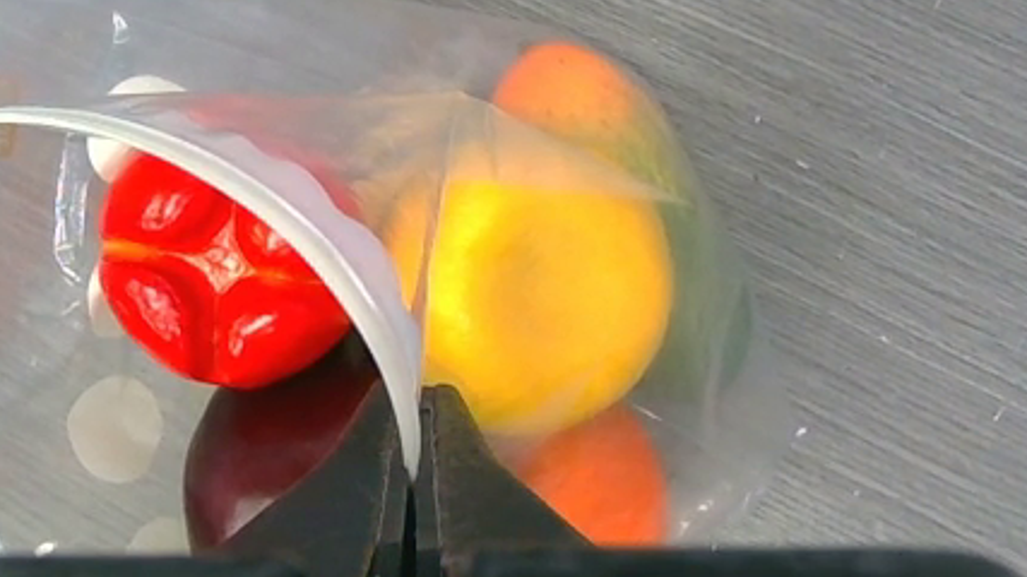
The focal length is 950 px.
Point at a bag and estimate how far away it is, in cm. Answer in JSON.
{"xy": [491, 198], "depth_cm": 21.5}
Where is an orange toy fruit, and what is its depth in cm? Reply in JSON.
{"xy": [597, 470], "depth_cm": 25.3}
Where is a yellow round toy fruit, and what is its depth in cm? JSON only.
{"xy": [539, 270], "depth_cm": 21.5}
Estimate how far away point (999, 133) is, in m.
0.314
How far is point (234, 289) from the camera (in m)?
0.212
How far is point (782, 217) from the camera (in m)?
0.323
